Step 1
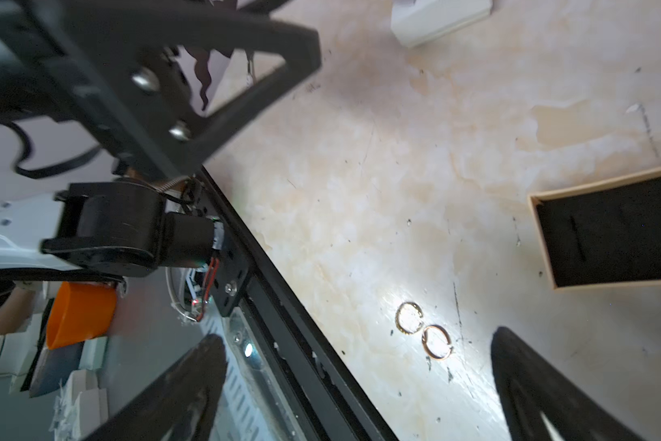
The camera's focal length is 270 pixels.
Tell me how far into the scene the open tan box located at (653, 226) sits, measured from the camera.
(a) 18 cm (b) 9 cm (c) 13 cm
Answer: c
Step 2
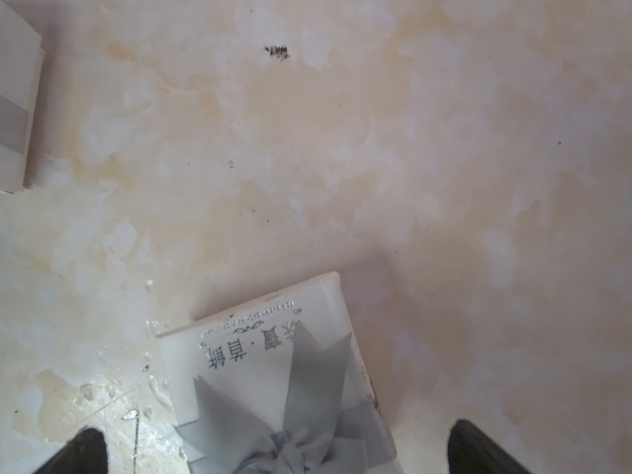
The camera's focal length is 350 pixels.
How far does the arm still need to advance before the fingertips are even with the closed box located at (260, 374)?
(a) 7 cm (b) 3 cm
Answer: b
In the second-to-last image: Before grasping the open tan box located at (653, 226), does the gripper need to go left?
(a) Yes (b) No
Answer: b
